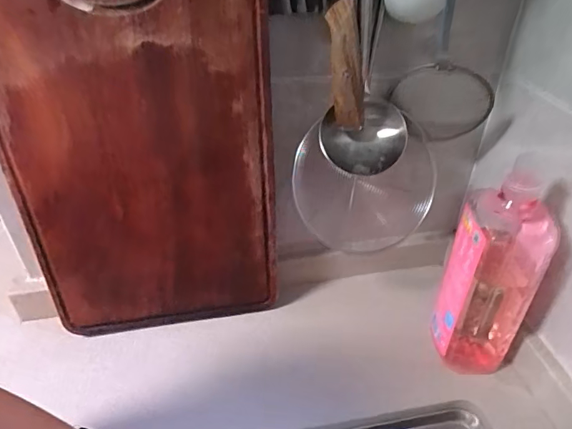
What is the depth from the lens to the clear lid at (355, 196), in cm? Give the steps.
Edges: (370, 101), (369, 253)
Physical size across the line of sight ≈ 19.9 cm
Apparent size = √((370 - 369)² + (253 - 101)²) = 152 px
Focal length ≈ 460 px
Depth = focal length · physical size / apparent size = 460 · 19.9 / 152 = 60.2 cm
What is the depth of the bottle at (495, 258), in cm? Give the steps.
Edges: (533, 177), (447, 364)
Physical size across the line of sight ≈ 23.2 cm
Apparent size = √((533 - 447)² + (364 - 177)²) = 206 px
Depth = focal length · physical size / apparent size = 460 · 23.2 / 206 = 51.8 cm
